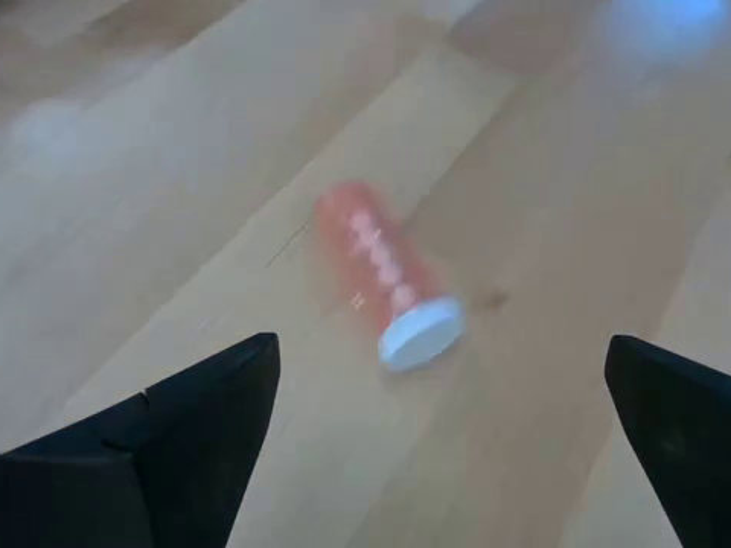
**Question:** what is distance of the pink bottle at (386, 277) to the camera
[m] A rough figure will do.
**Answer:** 0.17 m

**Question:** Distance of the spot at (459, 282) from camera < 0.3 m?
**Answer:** Yes

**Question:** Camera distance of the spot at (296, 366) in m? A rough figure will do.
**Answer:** 0.16 m

